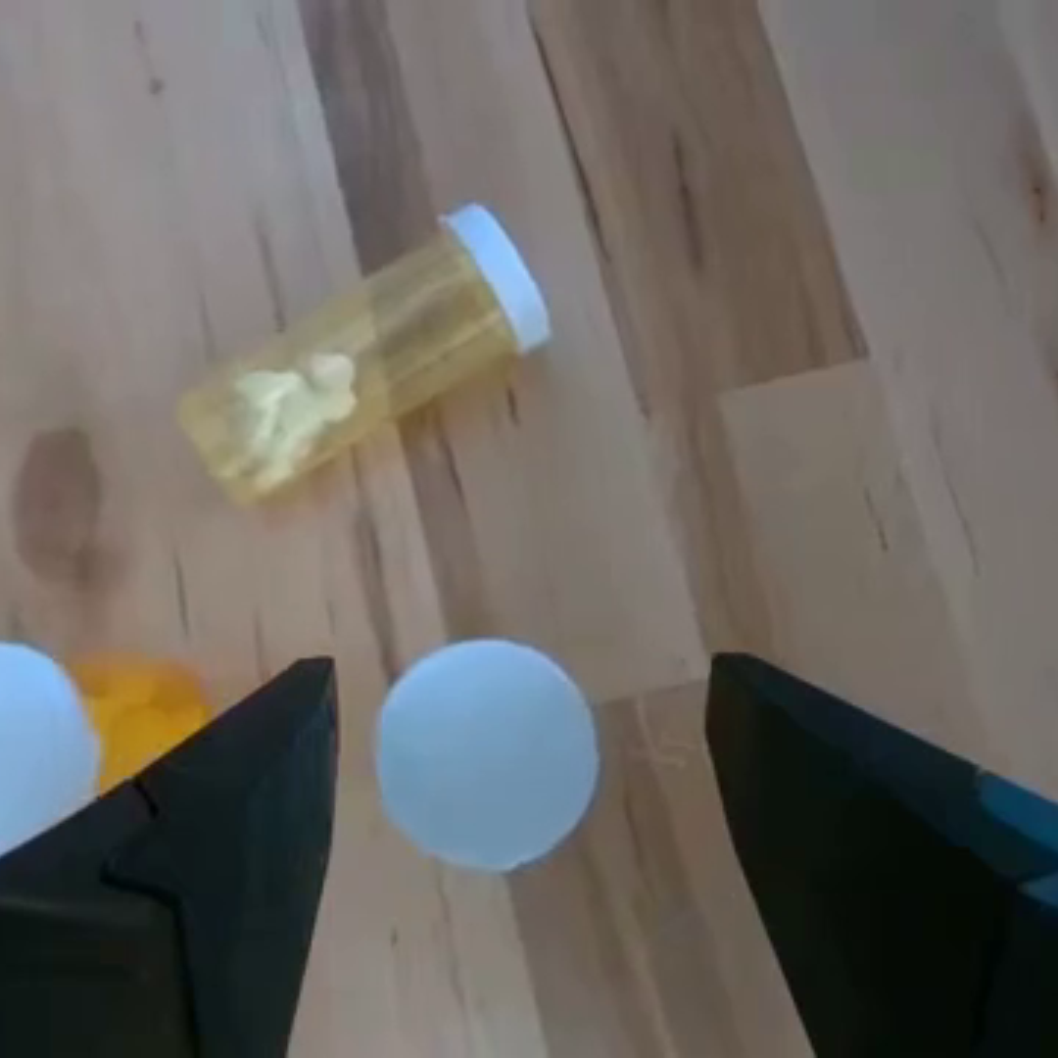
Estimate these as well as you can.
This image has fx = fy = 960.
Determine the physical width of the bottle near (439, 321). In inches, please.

1in.

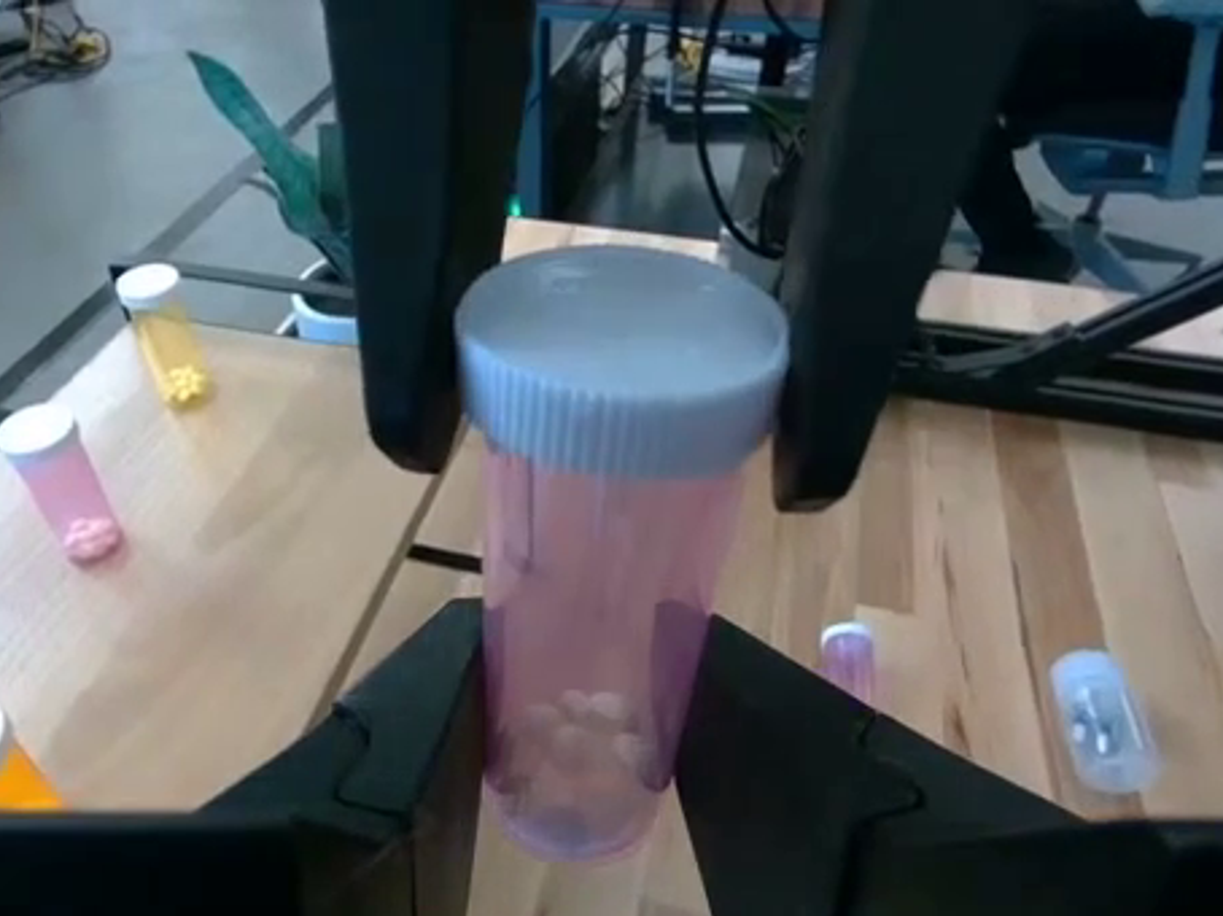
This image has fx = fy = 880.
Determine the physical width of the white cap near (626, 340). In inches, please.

1in.

